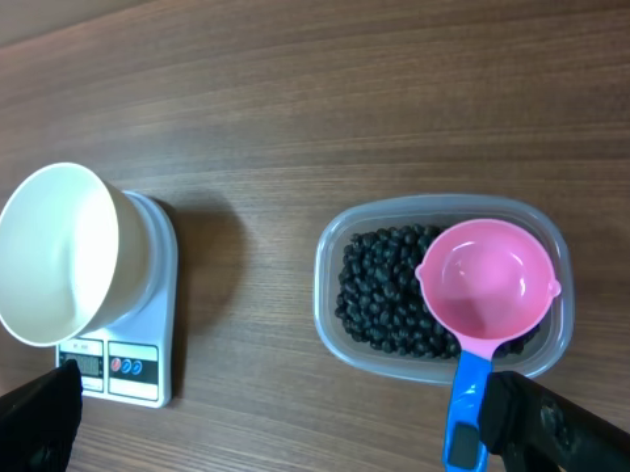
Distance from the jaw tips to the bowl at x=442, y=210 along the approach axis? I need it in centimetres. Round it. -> About 20 cm.
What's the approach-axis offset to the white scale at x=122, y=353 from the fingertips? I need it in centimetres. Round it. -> About 27 cm.
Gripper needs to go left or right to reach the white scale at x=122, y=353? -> Left.
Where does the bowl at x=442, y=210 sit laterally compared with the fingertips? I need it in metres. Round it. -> Right: 0.10 m.
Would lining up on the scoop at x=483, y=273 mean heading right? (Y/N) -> Y.
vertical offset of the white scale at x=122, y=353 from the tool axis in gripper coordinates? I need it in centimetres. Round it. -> Down: 22 cm.
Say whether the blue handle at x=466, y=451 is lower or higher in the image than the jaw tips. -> Lower.
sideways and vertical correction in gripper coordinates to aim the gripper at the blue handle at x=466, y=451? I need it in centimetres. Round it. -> Right: 11 cm / down: 15 cm.
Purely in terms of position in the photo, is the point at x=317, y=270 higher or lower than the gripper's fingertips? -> Higher.
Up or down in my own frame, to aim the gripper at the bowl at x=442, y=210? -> Down.
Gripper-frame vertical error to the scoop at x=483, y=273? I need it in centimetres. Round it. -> Down: 7 cm.
